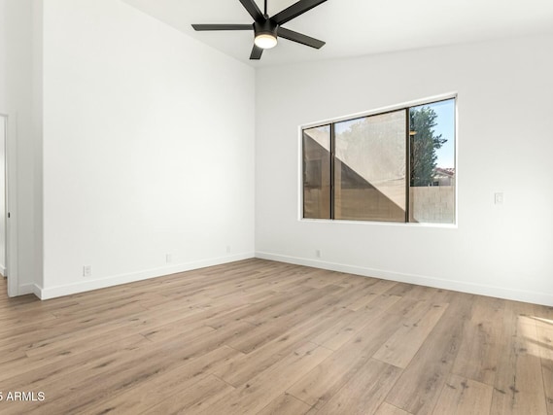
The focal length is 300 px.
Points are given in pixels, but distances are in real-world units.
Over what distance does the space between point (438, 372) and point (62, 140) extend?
14.5ft

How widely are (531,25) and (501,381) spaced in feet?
11.4

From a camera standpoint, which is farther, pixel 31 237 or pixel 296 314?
pixel 31 237

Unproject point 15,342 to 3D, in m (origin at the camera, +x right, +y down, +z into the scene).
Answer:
(-2.10, 1.09, 2.50)

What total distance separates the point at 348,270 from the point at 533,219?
244 centimetres

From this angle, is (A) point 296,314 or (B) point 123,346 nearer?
(B) point 123,346

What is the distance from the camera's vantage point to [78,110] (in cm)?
377

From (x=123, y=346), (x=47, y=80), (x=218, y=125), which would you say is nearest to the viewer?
(x=123, y=346)

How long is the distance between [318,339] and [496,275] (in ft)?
8.18

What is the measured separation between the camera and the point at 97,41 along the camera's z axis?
3.90 meters

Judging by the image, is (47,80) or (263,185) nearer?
(47,80)

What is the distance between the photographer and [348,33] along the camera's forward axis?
12.8ft

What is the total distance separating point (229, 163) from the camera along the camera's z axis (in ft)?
18.4

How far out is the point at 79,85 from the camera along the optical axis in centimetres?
376

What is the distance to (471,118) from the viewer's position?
11.9 ft

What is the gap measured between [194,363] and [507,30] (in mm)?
4503

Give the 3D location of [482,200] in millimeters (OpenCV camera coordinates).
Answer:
(2508, -83, 3579)

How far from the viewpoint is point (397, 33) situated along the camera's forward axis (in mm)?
3676

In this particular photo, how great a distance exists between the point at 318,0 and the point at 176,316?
329 cm

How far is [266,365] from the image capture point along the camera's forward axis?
2.12 m

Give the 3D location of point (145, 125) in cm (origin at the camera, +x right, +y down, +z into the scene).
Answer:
(-188, -118, 441)

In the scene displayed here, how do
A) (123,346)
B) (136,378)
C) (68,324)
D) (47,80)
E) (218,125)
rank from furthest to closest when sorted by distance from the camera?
(218,125)
(47,80)
(68,324)
(123,346)
(136,378)

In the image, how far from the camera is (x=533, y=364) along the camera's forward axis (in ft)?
6.87
